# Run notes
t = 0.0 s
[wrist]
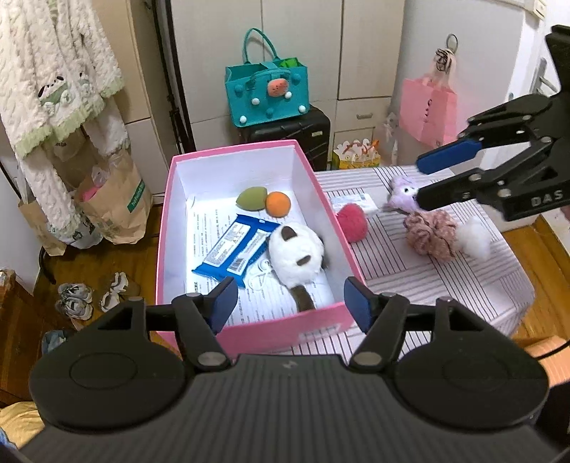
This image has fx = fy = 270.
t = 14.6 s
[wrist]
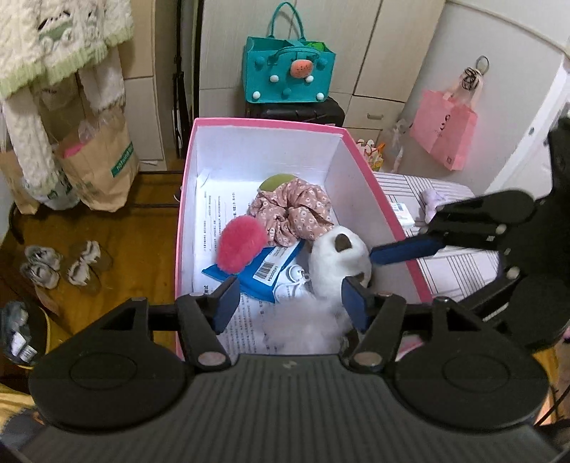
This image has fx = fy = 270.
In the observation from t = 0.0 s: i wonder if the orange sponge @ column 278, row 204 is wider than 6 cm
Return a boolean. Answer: false
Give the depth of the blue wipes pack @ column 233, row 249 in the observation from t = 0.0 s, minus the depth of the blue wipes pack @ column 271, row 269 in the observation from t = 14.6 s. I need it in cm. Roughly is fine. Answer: 10 cm
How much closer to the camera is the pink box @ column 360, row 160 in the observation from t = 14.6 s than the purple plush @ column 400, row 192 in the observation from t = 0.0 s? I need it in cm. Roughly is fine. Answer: 13 cm
